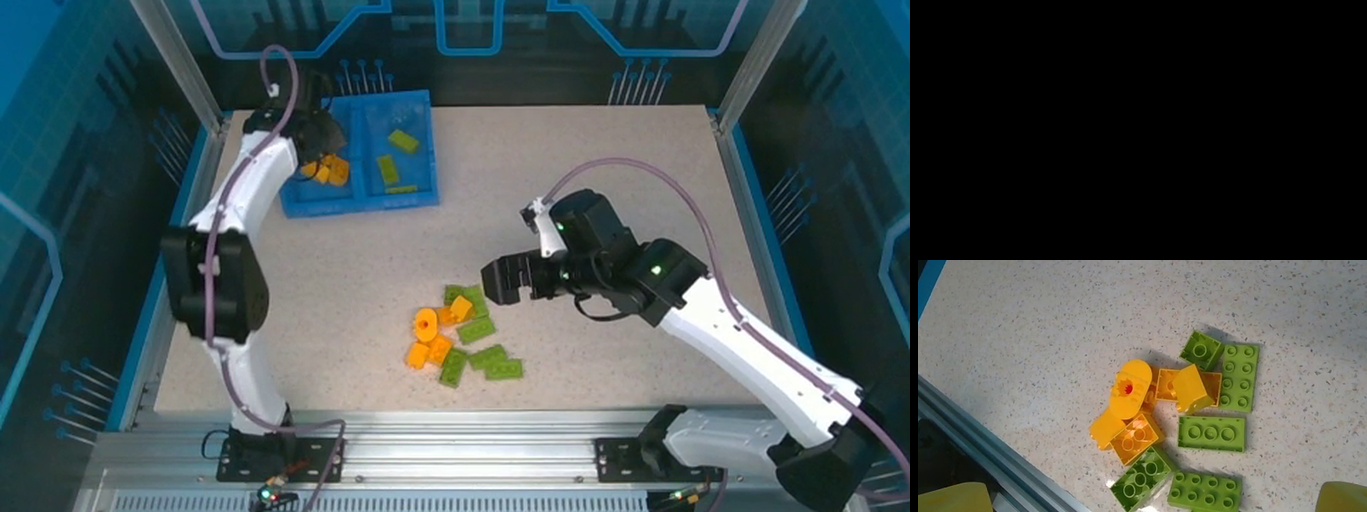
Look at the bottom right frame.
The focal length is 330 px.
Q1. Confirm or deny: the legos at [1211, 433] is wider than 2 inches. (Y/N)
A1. N

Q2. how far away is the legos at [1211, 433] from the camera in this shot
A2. Estimated at 31.3 centimetres.

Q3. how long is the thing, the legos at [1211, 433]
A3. That's around 6.4 centimetres.

